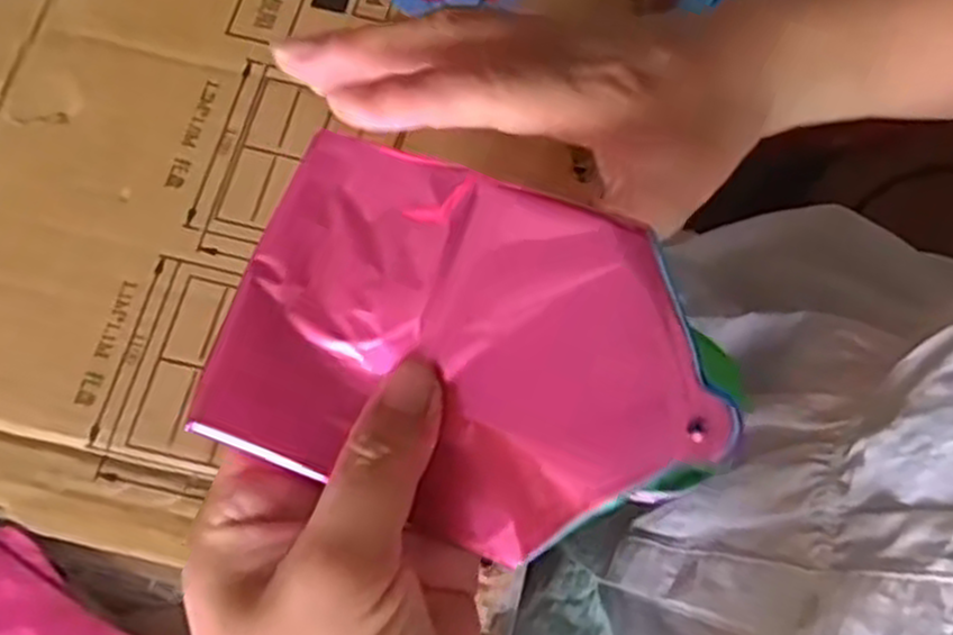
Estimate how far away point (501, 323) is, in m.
0.186
